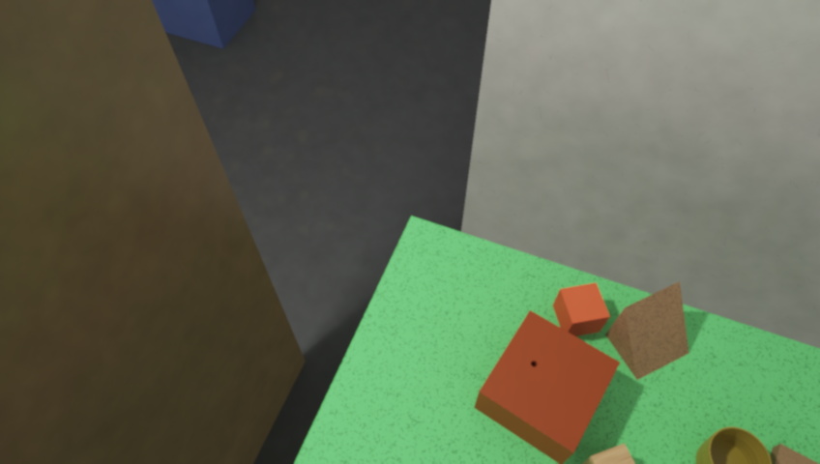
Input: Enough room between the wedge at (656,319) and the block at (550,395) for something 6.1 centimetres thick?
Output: No.
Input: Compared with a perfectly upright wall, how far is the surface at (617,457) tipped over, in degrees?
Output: 90
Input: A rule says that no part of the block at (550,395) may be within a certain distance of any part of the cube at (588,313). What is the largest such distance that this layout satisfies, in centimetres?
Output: 1.8
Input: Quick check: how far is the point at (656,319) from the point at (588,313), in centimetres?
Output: 6.9
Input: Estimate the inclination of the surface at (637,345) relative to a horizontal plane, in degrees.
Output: 51
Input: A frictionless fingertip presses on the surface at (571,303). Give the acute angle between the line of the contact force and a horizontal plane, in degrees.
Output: 89
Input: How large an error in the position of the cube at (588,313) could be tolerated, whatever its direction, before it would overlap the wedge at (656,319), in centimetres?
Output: 0.7
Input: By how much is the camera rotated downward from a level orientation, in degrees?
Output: 58
